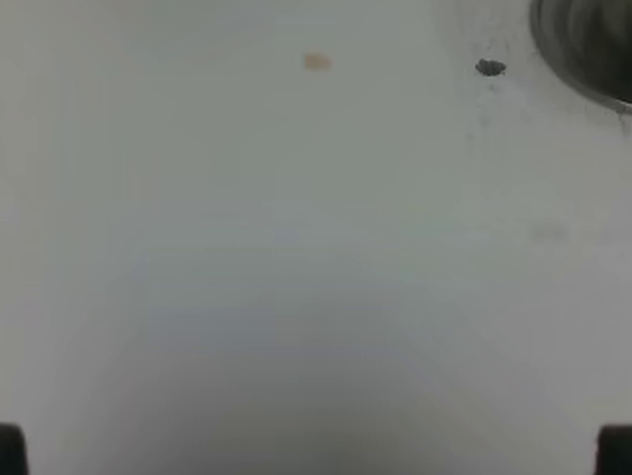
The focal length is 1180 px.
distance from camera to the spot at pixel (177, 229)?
about 424 mm
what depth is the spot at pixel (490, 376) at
about 399 mm
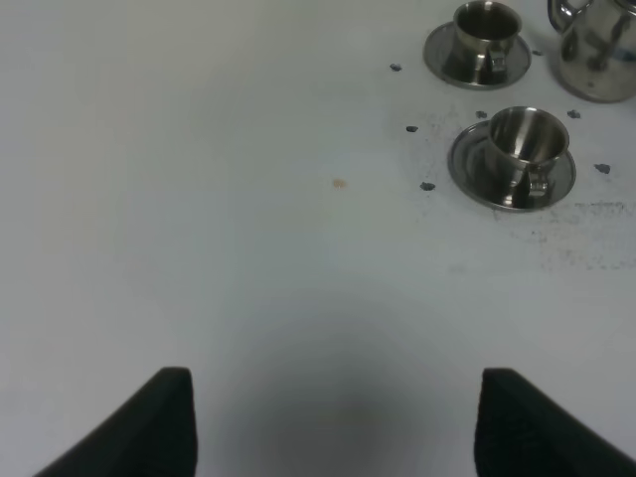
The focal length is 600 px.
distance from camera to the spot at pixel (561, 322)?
about 403 mm
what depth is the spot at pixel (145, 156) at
about 483 mm
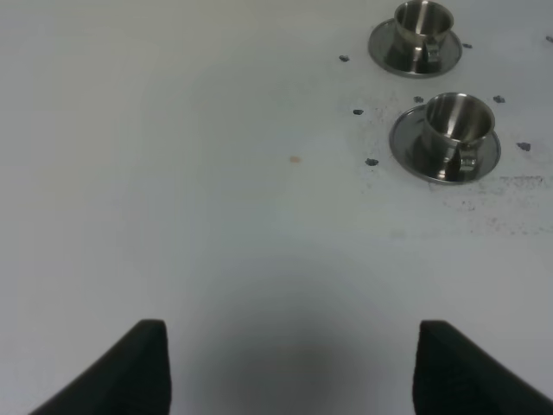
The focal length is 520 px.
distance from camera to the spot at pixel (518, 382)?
about 93 mm
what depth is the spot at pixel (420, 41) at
about 513 mm
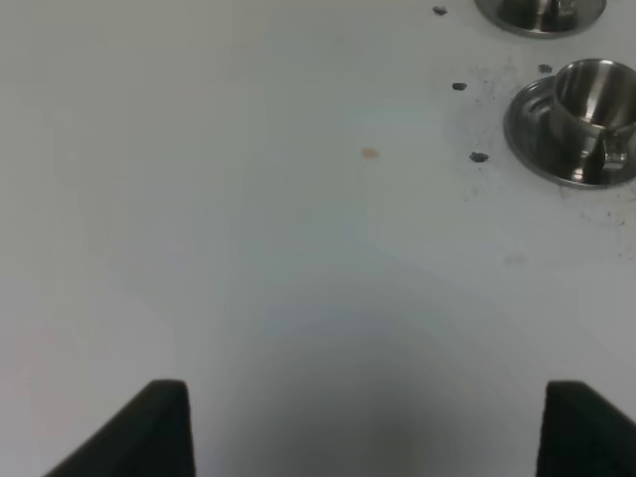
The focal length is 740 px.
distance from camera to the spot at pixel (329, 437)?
about 370 mm
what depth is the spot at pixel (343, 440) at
about 368 mm
